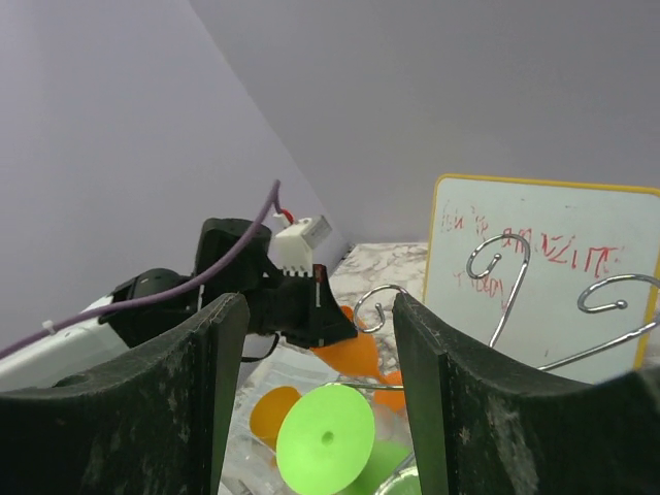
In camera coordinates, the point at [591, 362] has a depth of 48cm.
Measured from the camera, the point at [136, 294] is 39cm away.
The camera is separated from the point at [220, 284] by 40cm.
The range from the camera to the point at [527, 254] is 54cm.
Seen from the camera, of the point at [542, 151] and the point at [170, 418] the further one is the point at [542, 151].
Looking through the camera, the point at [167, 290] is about 38cm away.
